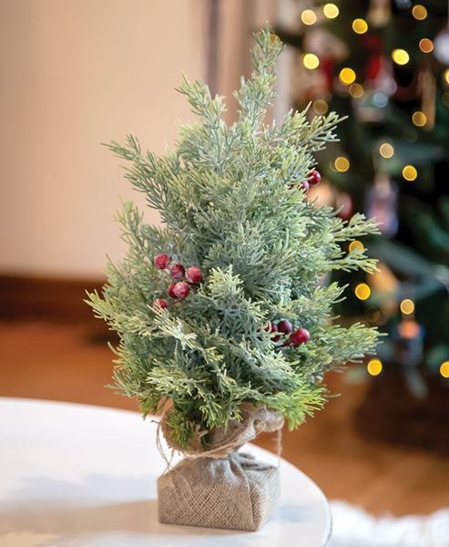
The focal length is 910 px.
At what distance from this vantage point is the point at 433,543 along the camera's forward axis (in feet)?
5.62

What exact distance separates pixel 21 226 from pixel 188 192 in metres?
3.32

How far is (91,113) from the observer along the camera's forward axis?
386cm

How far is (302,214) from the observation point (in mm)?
898

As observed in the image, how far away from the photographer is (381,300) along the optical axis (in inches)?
91.6

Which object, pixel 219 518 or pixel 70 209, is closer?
pixel 219 518

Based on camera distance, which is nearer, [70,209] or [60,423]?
[60,423]

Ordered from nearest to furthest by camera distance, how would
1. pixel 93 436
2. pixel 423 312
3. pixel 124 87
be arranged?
pixel 93 436, pixel 423 312, pixel 124 87

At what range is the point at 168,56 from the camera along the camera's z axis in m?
3.72

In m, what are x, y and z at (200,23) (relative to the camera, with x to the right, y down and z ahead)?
(-0.09, -1.00, 3.67)

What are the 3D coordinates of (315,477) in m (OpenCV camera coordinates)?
(0.22, 0.50, 2.26)

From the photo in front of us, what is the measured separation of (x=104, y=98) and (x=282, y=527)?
3136mm

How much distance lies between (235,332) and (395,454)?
173 centimetres

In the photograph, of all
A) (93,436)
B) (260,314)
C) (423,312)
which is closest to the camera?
(260,314)

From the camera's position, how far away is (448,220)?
2.25 m

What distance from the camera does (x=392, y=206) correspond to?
2467 millimetres

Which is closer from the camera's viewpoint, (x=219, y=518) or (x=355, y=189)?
(x=219, y=518)

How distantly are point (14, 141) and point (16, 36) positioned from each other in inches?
17.7

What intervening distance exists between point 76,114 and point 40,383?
135 centimetres

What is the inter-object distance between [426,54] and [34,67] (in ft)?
6.85

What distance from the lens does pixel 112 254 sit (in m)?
3.86

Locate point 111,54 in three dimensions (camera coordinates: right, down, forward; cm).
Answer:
(-47, -91, 379)

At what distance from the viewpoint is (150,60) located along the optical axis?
3.74 metres
